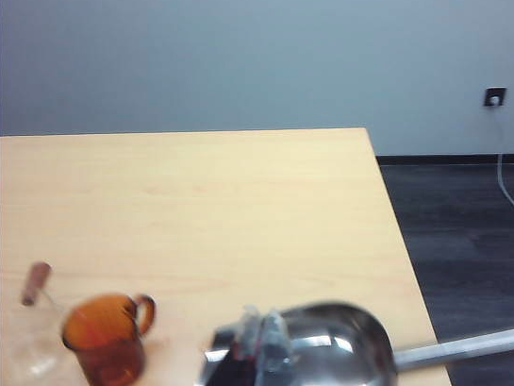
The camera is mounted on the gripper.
| remaining end effector advance to the metal scoop seen at 331,345 (metres) | 0.17 |
| sideways offset of the metal scoop seen at 331,345 from fingertips (metres) | right by 0.03 |
